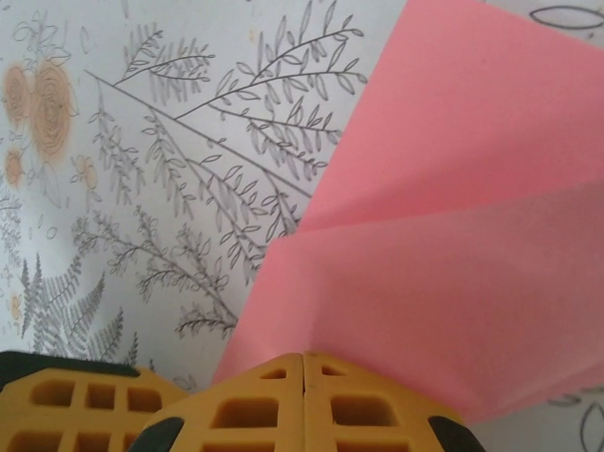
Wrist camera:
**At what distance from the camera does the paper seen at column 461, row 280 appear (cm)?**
~7.2 centimeters

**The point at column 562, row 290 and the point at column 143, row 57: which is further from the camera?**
the point at column 143, row 57

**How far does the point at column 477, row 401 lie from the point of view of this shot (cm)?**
~7.3 centimeters

